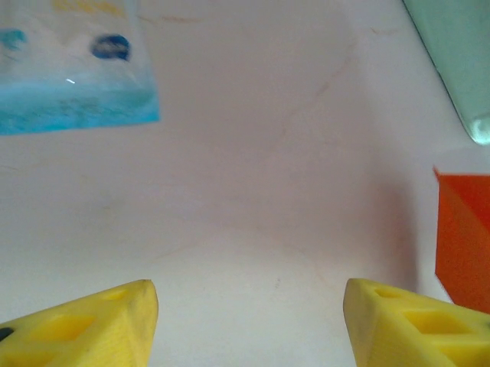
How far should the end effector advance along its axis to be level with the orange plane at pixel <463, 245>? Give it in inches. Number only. 4.9
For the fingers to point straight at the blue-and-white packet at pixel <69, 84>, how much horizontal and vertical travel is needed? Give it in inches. left by 4.2 / up by 1.9
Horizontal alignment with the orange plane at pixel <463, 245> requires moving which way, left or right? right
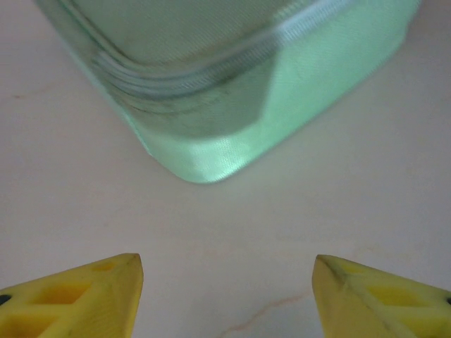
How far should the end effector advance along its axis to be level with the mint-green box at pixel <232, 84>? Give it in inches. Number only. 2.0
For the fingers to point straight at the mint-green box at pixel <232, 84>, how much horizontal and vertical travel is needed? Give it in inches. right by 0.1 / up by 2.0
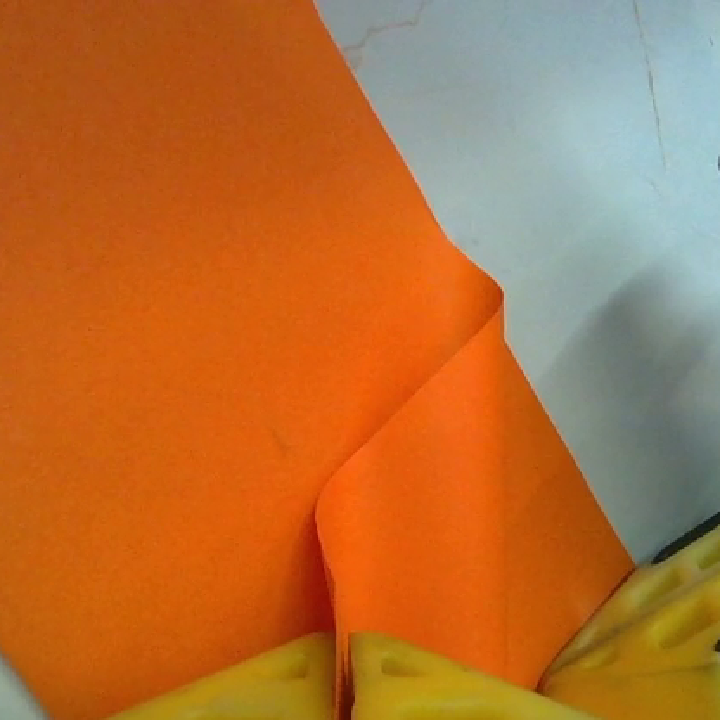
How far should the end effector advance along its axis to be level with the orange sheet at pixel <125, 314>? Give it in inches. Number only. 0.7
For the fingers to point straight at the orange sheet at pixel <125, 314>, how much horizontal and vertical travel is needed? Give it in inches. left by 1.1 / up by 1.8
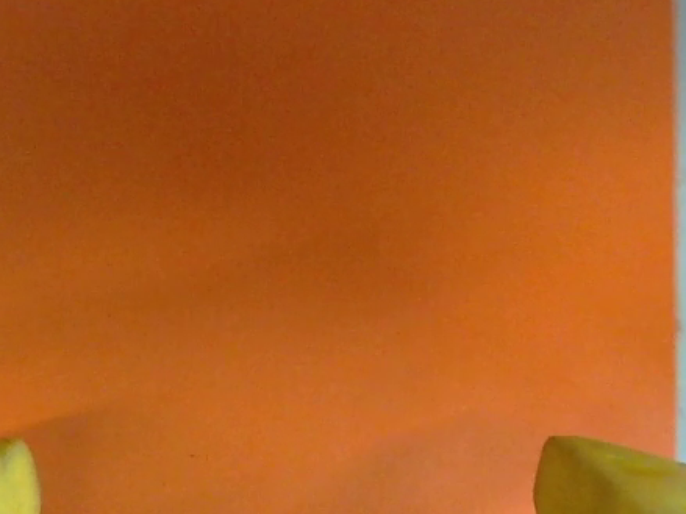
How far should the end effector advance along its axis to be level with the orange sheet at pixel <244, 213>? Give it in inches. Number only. 1.3
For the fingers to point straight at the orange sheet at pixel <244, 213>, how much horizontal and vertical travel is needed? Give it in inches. left by 0.3 / up by 1.1
